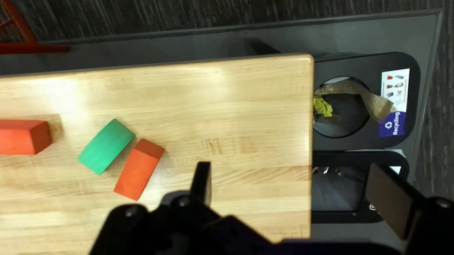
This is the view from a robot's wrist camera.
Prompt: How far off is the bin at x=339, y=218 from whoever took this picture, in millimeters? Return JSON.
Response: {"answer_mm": 1027}

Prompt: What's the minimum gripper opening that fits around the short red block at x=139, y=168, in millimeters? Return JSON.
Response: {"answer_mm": 36}

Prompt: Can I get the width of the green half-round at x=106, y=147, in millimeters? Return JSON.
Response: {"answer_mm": 37}

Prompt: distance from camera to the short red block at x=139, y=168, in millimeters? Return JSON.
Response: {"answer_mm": 378}

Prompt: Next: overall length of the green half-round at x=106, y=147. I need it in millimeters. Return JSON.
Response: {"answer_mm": 72}

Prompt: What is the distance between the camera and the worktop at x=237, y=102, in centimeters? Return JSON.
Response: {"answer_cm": 38.3}

